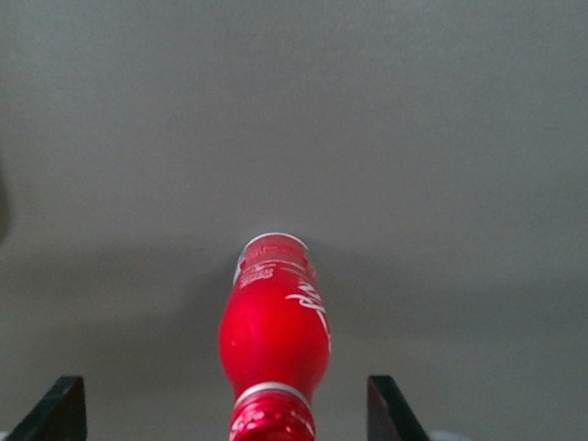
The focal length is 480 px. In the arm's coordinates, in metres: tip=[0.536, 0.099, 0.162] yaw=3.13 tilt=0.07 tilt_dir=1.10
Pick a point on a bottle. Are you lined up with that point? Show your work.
Bottle: pixel (274, 338)
Spot straight below the gripper: (227, 348)
Error right in the picture ~ 0.018 m
Error up in the picture ~ 0.007 m
Picture right, in the arm's axes = (cos(yaw), sin(yaw)) = (cos(3.13), sin(3.13)) = (-1.000, 0.012)
Picture up, in the arm's axes = (-sin(yaw), cos(yaw)) = (-0.012, -1.000)
Move = error right * picture right + error up * picture up = 0.018 * (-1.000, 0.012) + 0.007 * (-0.012, -1.000) = (-0.018, -0.007) m
New position = tip + move = (0.536, 0.099) + (-0.018, -0.007) = (0.518, 0.092) m
Length of the move = sqrt((-0.018)**2 + (-0.007)**2) = 0.019 m
Lined up (within 0.02 m)? 0.019 < 0.02, so yes
